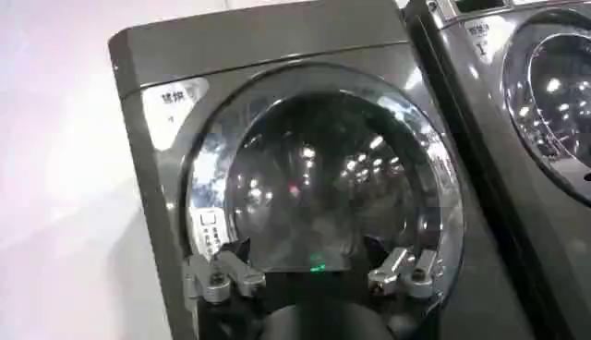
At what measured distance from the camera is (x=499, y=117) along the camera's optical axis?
80.3 centimetres

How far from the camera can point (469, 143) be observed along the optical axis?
2.675 feet

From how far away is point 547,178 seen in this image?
0.756 meters

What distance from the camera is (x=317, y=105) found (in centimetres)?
64.5

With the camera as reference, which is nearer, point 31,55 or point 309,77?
point 309,77

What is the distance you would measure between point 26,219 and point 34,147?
0.291 m

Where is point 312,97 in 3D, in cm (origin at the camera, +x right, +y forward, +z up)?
(3.4, 63.5, 15.9)

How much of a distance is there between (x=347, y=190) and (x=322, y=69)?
0.870 feet

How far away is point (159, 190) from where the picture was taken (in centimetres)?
55.1

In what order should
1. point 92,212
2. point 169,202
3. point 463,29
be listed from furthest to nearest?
point 92,212 → point 463,29 → point 169,202

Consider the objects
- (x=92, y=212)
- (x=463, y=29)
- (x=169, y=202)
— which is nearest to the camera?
(x=169, y=202)

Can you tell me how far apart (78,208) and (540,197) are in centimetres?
154.6

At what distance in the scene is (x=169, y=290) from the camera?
532 mm

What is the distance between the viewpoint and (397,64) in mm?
737

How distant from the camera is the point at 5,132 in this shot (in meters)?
1.214

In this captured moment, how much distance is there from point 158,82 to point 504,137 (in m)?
0.839

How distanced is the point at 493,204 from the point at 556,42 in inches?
21.89

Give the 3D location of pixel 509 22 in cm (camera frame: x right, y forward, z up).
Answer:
(61.2, 86.9, 43.5)

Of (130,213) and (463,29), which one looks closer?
(463,29)

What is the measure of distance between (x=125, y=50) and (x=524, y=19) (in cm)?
106.4

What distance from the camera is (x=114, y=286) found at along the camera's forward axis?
45.94 inches

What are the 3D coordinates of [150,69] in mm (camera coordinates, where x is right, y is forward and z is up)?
(-283, 590, 203)

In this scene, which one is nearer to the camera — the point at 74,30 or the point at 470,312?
the point at 470,312
